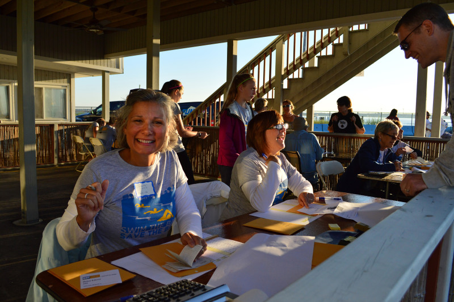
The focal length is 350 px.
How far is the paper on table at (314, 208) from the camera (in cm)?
219.5
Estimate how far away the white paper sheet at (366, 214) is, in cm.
197.5
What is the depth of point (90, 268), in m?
1.224
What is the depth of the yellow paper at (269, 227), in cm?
182.4
